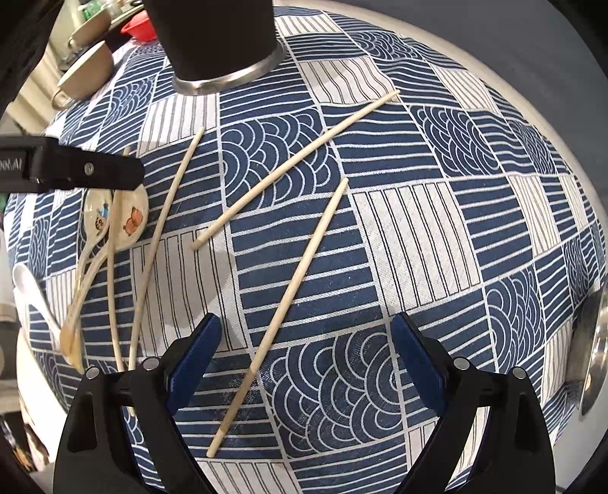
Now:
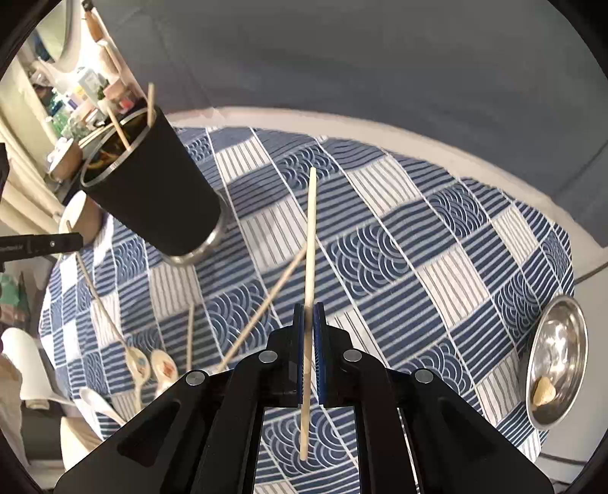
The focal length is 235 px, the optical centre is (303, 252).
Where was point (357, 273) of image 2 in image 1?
[447, 146]
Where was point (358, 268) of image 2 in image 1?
[448, 142]
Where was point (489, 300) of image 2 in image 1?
[560, 247]
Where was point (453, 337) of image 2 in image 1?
[536, 269]
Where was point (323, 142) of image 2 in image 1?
[402, 38]
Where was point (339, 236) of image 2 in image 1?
[425, 105]
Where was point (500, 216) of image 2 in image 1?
[564, 176]
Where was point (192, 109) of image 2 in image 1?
out of view
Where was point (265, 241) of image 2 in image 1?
[331, 81]
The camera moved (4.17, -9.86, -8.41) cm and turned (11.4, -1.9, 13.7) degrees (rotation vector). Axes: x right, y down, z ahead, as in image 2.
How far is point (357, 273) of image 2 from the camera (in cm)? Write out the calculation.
Match in image 1: (447, 146)
Lens distortion: too large to triangulate
Depth by eye ≈ 23.8 cm
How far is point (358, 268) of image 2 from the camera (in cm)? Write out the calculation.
Match in image 1: (448, 142)
Lens distortion: too large to triangulate
Depth by eye ≈ 24.0 cm
